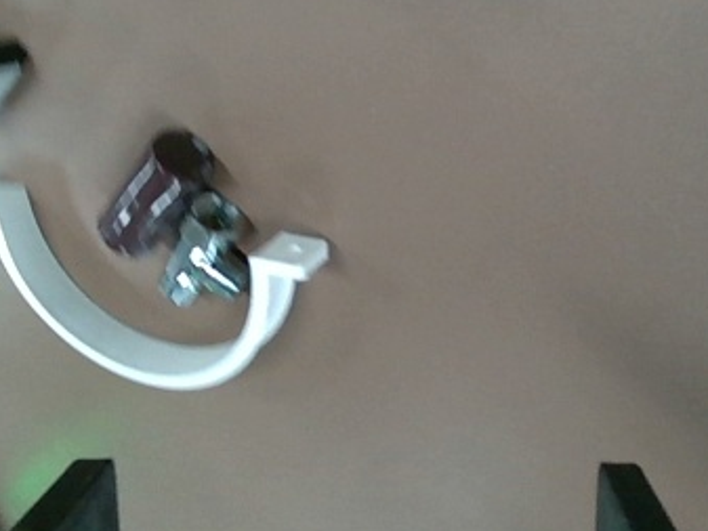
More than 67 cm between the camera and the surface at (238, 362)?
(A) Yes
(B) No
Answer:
B
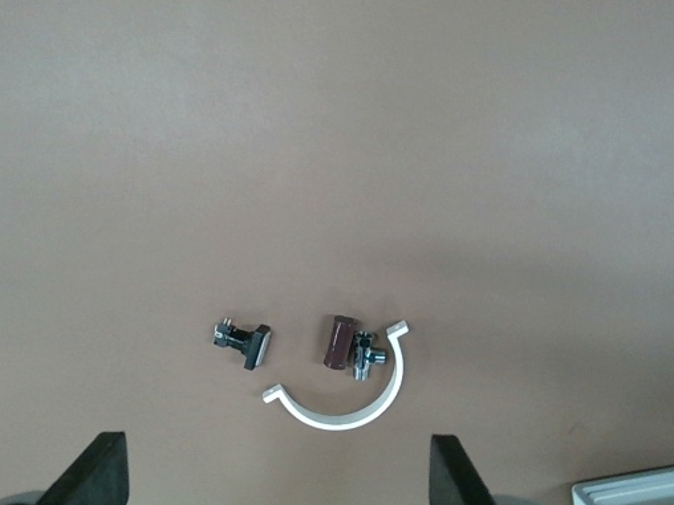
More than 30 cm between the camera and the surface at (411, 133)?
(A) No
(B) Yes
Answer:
B
